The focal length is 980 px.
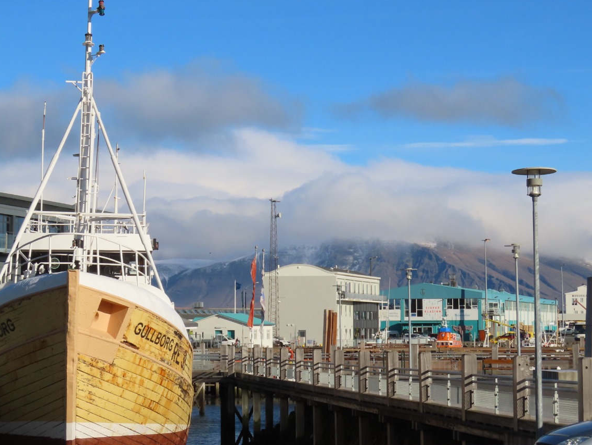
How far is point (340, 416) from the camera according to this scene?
3170 cm

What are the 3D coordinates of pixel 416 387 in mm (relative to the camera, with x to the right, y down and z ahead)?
(3120, 4285, 25650)

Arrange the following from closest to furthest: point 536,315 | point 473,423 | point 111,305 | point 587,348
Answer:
point 536,315 → point 473,423 → point 111,305 → point 587,348

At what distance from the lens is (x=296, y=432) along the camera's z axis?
3692 cm

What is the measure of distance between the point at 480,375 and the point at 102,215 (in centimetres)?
1471

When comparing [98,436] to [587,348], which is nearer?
[98,436]

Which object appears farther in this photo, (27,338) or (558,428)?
(27,338)

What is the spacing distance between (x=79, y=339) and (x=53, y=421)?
222cm

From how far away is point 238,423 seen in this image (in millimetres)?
56981

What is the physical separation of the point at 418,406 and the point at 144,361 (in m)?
7.54

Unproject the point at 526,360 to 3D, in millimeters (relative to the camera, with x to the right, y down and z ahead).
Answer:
(4643, 2770, 19983)

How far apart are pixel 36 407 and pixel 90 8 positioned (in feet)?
45.3

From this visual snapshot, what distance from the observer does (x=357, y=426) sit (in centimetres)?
3249

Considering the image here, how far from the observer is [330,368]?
3421cm

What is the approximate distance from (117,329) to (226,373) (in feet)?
90.3

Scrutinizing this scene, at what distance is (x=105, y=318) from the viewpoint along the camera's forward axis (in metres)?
25.7

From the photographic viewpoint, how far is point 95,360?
2523cm

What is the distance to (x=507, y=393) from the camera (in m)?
20.7

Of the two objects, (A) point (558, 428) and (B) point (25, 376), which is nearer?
(A) point (558, 428)

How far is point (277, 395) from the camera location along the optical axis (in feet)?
136

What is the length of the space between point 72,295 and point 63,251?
9054 millimetres

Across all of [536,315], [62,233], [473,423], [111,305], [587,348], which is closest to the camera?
[536,315]

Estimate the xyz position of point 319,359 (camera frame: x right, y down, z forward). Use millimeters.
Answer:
(859, 5101, 36765)
